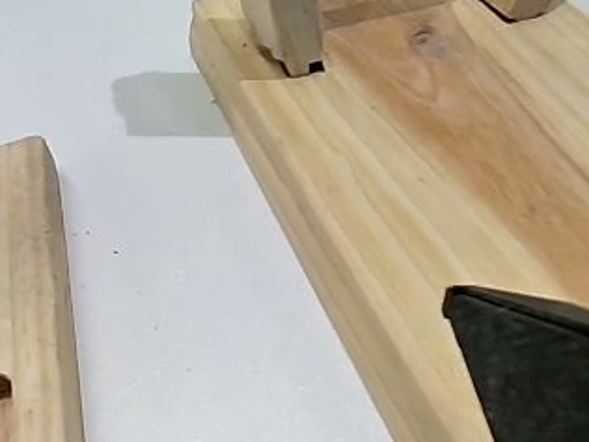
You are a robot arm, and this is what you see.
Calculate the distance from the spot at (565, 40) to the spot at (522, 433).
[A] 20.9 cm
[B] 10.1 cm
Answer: A
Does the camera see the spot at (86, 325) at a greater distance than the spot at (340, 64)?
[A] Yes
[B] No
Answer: B
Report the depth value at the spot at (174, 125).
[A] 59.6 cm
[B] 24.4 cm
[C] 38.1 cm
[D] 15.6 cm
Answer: B
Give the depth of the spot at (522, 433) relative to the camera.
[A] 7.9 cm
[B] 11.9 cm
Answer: A
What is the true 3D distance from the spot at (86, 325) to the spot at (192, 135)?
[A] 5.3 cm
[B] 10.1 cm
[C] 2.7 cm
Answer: B
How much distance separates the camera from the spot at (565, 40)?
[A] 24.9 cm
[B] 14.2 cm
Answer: A
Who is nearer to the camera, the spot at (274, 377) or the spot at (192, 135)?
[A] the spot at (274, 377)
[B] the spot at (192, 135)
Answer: A
